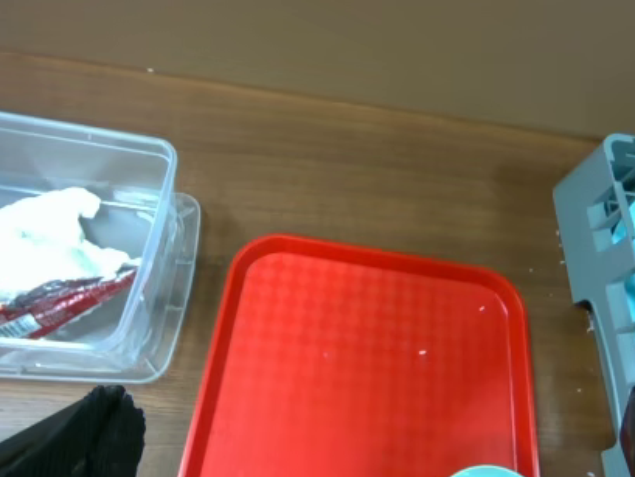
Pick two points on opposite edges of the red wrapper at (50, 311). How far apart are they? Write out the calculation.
True span ~ 3.5 cm
Opposite edges: (39, 286), (58, 327)
Span in pixels = sqrt((58 - 39)**2 + (327 - 286)**2) = 45 px
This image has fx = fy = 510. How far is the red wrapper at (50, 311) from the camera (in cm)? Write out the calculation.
Distance from the camera = focal length * true span / span in pixels = 510 * 3.5 / 45 = 39.7 cm
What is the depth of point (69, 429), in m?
0.075
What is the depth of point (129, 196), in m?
0.488
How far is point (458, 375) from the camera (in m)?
0.484
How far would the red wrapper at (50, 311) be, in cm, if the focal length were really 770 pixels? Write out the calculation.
Distance from the camera = focal length * true span / span in pixels = 770 * 3.5 / 45 = 59.9 cm
